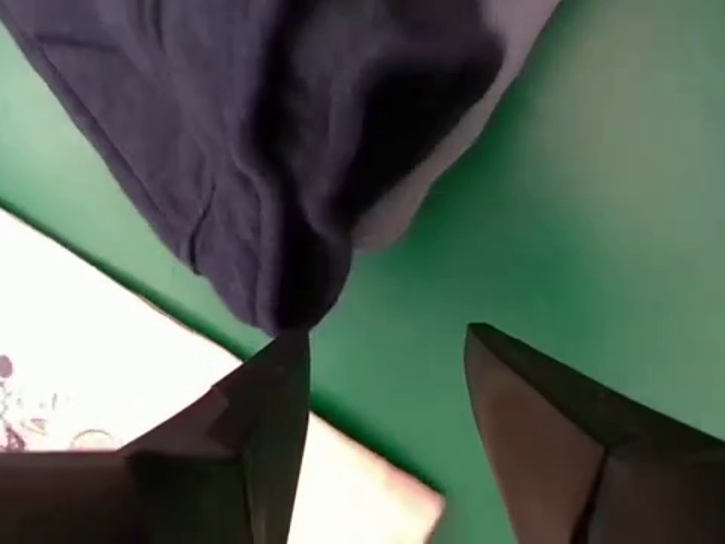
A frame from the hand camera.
Relative to the camera, the spot at pixel (703, 126) sits at a depth of 154 millimeters.
When the spot at pixel (485, 253) and the spot at pixel (160, 307) are compared by camera distance, the farther is the spot at pixel (160, 307).
Of the spot at pixel (692, 183) and the spot at pixel (325, 511), nearest the camera position is the spot at pixel (692, 183).
The actual distance between the spot at pixel (325, 511) and the spot at pixel (703, 126) is close to 195 millimeters.
The depth of the spot at pixel (118, 210) is 224 millimeters.
Relative to the camera, the spot at pixel (701, 372) sits at a depth of 162 millimeters.
The estimated distance from the spot at pixel (118, 210) to the spot at pixel (485, 253) is 165 millimeters.
